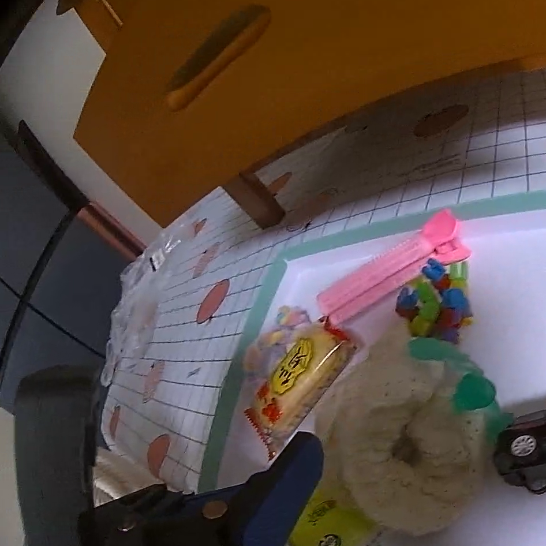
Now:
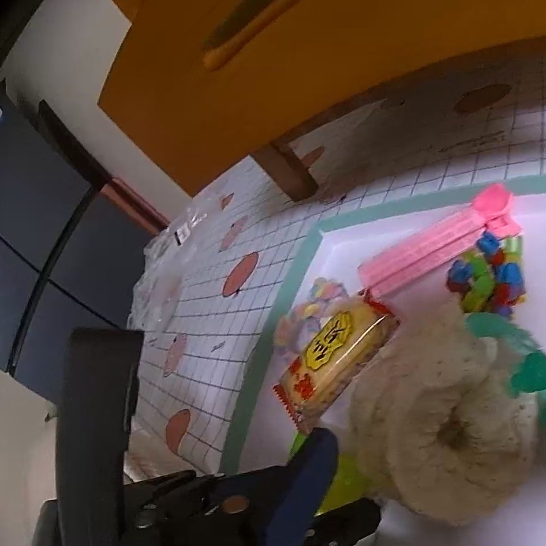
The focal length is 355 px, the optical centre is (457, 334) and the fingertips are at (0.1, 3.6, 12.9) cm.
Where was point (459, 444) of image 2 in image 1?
[414, 459]
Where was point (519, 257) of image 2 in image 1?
[463, 282]
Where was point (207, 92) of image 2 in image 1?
[173, 131]
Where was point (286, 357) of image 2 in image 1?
[255, 382]
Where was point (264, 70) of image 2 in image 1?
[224, 110]
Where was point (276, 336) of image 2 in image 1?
[245, 363]
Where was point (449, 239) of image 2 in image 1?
[400, 266]
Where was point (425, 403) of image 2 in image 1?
[377, 422]
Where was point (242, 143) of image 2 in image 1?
[209, 178]
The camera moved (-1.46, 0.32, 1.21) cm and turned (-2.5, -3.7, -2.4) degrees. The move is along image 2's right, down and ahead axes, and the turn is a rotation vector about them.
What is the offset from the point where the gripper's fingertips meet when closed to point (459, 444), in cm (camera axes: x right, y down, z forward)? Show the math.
Same point in image 1: (414, 459)
Lens distortion: too large to triangulate
Depth ≈ 15.8 cm
Right of the camera ≈ 0.1 cm
Down from the camera ≈ 5.1 cm
From the fingertips = (right, down, depth) − fingertips = (0.1, 5.1, 15.8) − (0.1, 3.6, 12.9) = (0.0, 1.5, 2.9) cm
Between the fingers? no
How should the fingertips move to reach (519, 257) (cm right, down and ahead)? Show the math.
Same point in image 1: (463, 282)
Lens distortion: small
Corrected for the turn = (463, 282) rotated by (2.5, 3.7, 2.4) degrees = (489, 267)
Shift in x = 489 − 519 = -30 px
Pixels from centre = 489 − 457 = 32 px
Depth = (focal length × move right − pixels from centre × move ahead) / shift = (355 × (-1.46) − 32 × 1.21) / (-30) = (-518.3 − 38.72) / (-30) = -557.02 / (-30) = 18.6 cm
Right of the camera = (x − centre x) × depth / focal length = (519 − 457) × 18.6 / 355 = 3.2 cm
Down from the camera = (y − centre y) × depth / focal length = (257 − 334) × 18.6 / 355 = -4.0 cm
From the fingertips = (right, down, depth) − fingertips = (3.2, -4.0, 18.6) − (0.1, 3.6, 12.9) = (3.1, -7.6, 5.7) cm
Between the fingers? no
